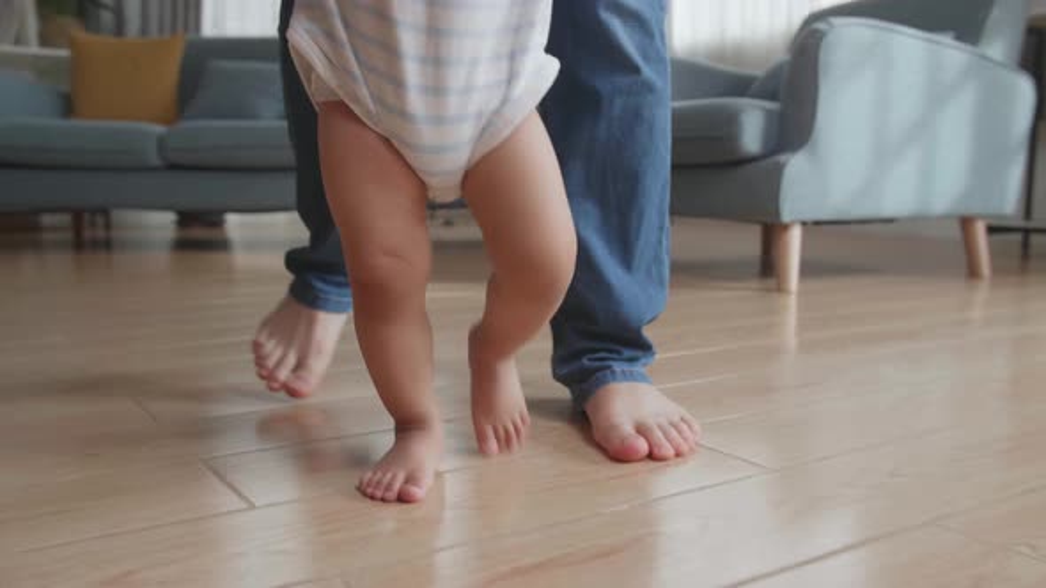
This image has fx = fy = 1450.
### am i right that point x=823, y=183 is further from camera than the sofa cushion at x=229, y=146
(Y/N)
N

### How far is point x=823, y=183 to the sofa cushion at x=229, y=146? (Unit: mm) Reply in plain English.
As the crow flies, point x=823, y=183 to the sofa cushion at x=229, y=146 is 2044mm.

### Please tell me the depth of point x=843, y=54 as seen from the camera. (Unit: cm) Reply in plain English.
The z-distance from the camera to point x=843, y=54 is 375.6cm.

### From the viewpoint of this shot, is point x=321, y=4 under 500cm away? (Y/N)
Y

